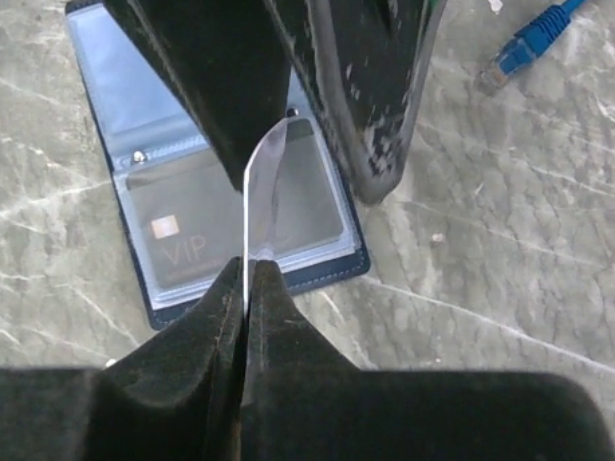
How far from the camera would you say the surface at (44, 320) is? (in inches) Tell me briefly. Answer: The camera sees the surface at (44, 320) at a depth of 10.5 inches.
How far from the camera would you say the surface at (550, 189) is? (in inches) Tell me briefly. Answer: The camera sees the surface at (550, 189) at a depth of 10.7 inches.
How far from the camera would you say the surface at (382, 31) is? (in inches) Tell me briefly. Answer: The camera sees the surface at (382, 31) at a depth of 4.8 inches.
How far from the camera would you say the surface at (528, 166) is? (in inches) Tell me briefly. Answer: The camera sees the surface at (528, 166) at a depth of 10.7 inches.
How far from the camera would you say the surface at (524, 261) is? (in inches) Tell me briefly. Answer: The camera sees the surface at (524, 261) at a depth of 10.8 inches.
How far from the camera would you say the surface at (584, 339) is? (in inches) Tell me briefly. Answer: The camera sees the surface at (584, 339) at a depth of 10.9 inches.
